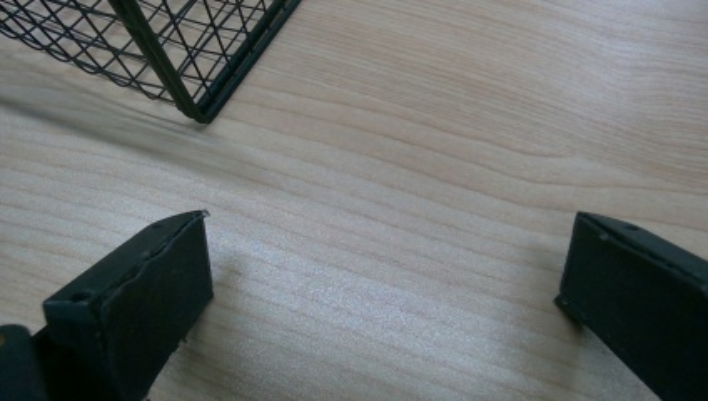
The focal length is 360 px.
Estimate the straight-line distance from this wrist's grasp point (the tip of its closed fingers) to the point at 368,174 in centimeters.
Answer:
1.5

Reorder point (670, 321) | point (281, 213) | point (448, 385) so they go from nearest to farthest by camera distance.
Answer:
point (670, 321), point (448, 385), point (281, 213)

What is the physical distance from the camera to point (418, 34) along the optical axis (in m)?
0.142

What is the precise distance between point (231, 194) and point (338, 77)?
5.7cm

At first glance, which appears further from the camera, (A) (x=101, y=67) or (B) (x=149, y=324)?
(A) (x=101, y=67)

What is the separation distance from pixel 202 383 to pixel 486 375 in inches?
2.73

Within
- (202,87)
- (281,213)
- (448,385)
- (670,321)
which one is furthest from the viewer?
(202,87)

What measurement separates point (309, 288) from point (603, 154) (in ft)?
0.336

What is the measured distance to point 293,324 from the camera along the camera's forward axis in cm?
9.4

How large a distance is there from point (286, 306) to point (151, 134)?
0.075m

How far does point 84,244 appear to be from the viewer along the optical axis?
104 mm

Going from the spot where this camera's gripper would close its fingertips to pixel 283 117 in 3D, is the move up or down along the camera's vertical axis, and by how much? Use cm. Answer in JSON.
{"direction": "up", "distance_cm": 3.5}

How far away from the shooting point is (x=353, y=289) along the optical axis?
0.098 metres

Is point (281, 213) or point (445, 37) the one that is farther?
point (445, 37)

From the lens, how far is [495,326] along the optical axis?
0.093 metres

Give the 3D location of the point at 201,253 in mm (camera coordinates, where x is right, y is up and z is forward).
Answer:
(-33, -11, 78)

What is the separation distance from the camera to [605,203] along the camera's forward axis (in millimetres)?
109

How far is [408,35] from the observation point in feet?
0.465

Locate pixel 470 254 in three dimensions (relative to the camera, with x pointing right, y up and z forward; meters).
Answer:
(0.033, -0.015, 0.102)

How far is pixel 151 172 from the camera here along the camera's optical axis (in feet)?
0.376

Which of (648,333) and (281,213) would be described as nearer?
(648,333)

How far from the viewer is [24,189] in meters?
0.112

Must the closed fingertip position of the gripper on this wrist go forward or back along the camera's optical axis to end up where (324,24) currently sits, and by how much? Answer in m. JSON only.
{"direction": "forward", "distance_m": 0.032}

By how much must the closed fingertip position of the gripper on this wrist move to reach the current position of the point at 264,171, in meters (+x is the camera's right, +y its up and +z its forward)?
(-0.037, 0.016, 0.002)

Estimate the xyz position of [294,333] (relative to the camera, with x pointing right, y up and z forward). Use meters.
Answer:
(-0.015, -0.034, 0.093)

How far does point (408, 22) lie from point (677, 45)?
103 mm

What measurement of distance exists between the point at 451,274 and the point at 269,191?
0.059 meters
